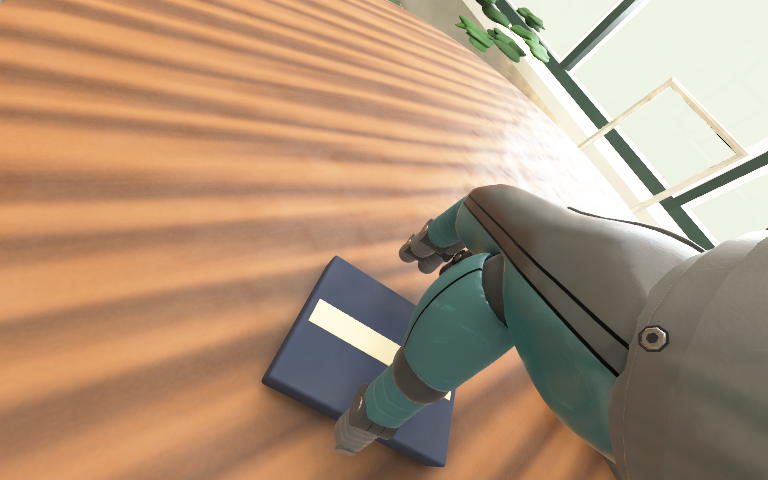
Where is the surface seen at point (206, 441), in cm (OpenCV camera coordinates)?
(-8.6, 9.8, 14.8)

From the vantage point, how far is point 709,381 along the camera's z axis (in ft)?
0.113

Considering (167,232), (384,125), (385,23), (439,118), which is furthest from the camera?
(385,23)

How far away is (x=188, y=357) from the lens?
6.32 inches

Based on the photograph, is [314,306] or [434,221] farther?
[314,306]

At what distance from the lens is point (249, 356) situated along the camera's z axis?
0.175 m

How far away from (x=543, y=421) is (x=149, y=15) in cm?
49.0

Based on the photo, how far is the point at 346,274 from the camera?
0.214m

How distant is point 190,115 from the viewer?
0.774 ft

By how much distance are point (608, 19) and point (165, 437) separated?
7.975ft

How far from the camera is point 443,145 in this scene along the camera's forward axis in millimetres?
420

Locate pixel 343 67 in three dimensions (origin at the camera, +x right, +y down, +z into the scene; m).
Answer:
(-0.051, -0.219, 0.388)

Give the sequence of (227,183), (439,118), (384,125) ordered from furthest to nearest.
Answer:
(439,118), (384,125), (227,183)

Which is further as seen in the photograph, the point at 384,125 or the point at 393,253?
the point at 384,125

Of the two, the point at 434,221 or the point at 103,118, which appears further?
the point at 103,118

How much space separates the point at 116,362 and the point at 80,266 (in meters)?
0.054

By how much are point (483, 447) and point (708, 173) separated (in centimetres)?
153.7

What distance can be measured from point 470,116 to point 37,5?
0.499m

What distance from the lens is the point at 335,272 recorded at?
21.1 cm

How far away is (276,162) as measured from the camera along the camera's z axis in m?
0.256

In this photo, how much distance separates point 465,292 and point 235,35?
0.361 metres

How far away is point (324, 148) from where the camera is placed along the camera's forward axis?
0.966 feet

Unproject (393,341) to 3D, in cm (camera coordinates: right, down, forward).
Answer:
(0.6, 6.9, 20.7)
